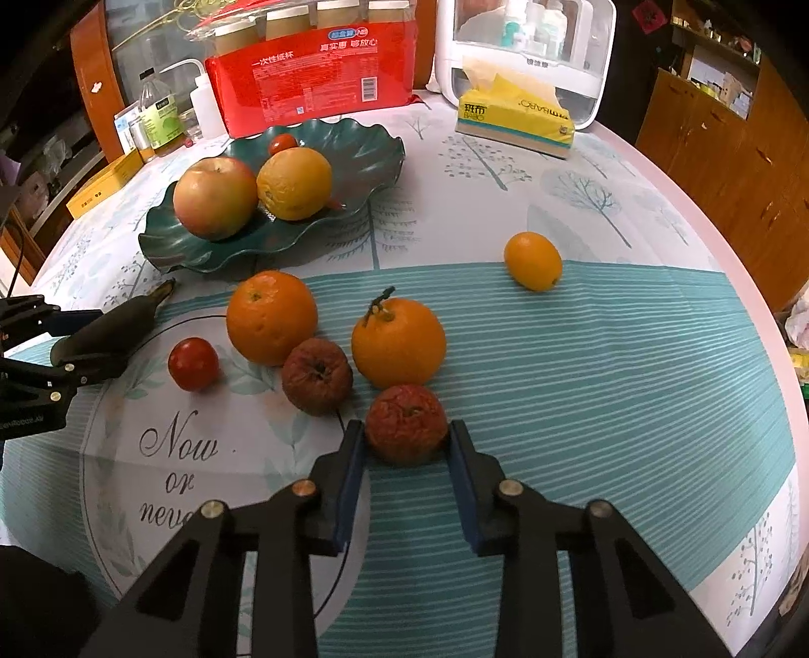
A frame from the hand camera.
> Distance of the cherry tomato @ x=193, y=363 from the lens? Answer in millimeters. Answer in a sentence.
Seen from the camera, the cherry tomato @ x=193, y=363 lies at a depth of 124mm.
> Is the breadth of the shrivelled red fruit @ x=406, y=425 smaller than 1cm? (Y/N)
N
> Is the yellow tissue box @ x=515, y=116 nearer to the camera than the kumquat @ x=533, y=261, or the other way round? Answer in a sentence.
The nearer to the camera, of the kumquat @ x=533, y=261 and the yellow tissue box @ x=515, y=116, is the kumquat.
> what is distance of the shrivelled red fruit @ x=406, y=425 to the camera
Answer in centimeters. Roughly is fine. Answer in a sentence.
Seen from the camera, the shrivelled red fruit @ x=406, y=425 lies at a depth of 10cm.
